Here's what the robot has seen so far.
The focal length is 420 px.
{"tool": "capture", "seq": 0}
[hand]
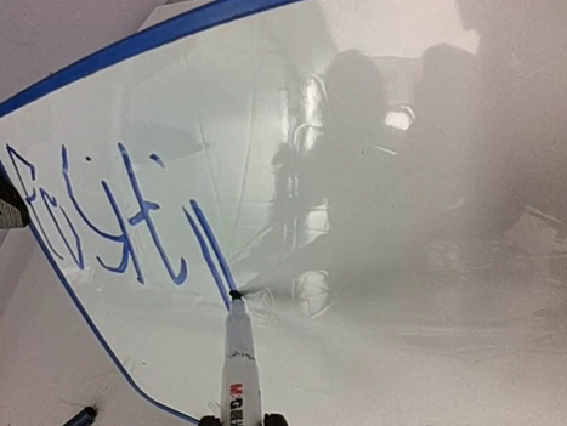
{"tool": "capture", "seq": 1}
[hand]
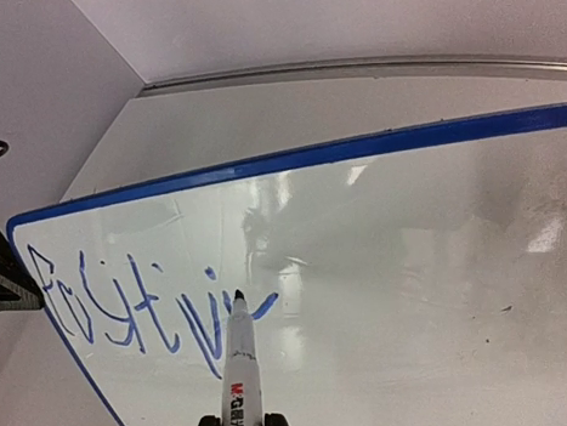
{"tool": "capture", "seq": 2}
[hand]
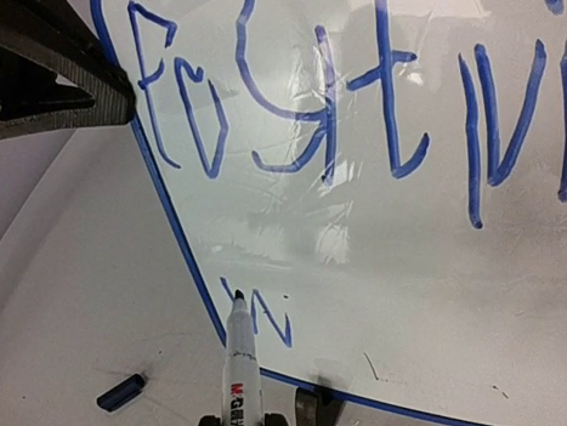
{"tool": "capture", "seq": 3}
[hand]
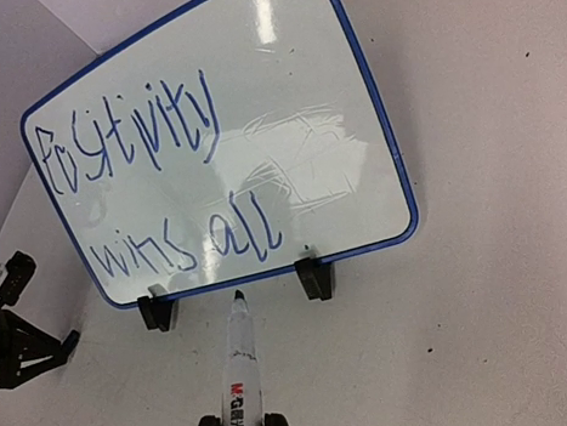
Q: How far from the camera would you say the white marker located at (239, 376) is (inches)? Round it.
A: 4 in
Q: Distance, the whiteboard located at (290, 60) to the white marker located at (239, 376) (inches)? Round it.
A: 8 in
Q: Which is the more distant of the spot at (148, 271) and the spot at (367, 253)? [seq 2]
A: the spot at (148, 271)
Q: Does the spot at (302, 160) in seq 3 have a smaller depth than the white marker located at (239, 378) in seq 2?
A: nope
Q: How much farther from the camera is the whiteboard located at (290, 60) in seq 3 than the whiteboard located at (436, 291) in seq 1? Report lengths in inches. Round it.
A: 5 in
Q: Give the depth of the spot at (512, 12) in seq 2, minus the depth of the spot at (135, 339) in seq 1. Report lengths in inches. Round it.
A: -5 in
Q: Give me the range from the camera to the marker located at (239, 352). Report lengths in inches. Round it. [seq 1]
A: 4 in
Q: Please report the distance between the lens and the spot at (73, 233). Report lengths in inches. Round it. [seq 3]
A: 14 in
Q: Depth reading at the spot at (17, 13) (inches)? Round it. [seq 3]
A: 26 in
